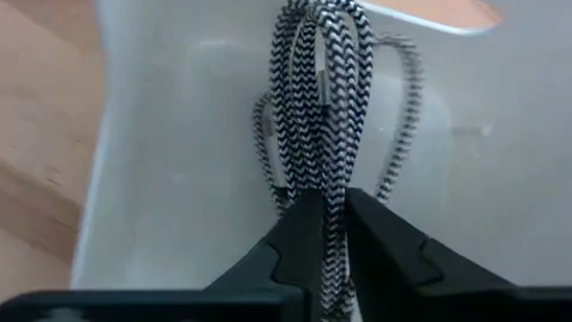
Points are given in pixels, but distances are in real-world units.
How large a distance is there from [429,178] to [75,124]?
0.14 metres

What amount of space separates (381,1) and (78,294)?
158 mm

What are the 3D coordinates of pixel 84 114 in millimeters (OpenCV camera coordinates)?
(-69, -16, 138)

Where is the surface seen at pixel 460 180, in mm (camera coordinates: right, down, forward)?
(76, 9, 167)

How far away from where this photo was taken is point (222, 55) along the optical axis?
146 millimetres

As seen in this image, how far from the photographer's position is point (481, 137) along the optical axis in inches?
6.54

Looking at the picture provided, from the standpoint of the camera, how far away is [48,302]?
1.42 inches

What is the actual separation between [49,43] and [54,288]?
8.3cm

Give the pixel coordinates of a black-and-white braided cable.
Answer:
(319, 109)

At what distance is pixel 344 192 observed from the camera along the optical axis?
103 millimetres

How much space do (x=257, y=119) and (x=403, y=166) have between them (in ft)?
0.21

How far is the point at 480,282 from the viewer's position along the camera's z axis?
0.06 metres

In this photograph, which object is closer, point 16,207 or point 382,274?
point 382,274

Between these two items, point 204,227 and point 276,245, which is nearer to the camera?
point 276,245

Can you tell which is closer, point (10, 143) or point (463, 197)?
point (10, 143)

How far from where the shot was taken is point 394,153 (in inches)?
6.28

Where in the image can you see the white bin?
(547, 170)

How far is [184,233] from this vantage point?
0.14 meters

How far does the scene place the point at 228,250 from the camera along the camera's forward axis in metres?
0.15
